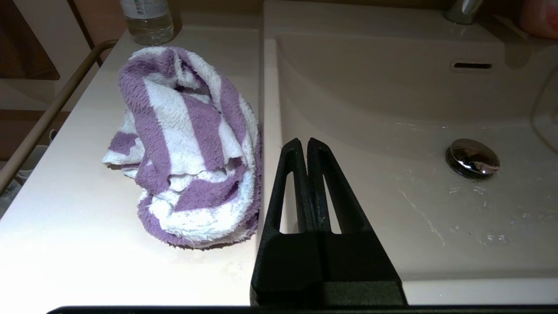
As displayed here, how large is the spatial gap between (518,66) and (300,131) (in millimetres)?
314

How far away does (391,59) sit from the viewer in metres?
0.367

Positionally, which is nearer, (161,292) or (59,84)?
(161,292)

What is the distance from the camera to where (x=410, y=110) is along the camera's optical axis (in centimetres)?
41.5

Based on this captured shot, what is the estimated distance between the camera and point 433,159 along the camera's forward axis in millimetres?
369

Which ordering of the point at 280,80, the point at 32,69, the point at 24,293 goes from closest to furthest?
the point at 24,293 < the point at 280,80 < the point at 32,69

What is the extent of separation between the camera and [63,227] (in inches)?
9.09

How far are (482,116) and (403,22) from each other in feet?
0.615

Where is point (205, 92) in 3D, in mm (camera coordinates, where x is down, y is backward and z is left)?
(-63, -261, 67)

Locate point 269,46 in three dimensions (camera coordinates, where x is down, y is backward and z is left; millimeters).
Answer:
(-127, -316, 11)

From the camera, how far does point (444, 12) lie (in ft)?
1.405

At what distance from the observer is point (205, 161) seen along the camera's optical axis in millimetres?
218

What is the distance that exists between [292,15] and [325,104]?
0.127 metres

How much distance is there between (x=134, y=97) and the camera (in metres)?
0.230

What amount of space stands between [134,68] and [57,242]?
0.153m

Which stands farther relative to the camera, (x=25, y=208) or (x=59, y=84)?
(x=59, y=84)

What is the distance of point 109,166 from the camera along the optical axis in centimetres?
27.5

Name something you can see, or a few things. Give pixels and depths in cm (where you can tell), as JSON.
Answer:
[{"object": "sink basin", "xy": [370, 113], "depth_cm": 40.4}, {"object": "chrome drain plug", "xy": [473, 157]}, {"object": "pink soap bottle", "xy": [539, 18], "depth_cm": 38.7}, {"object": "counter", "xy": [65, 226], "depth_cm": 23.1}]
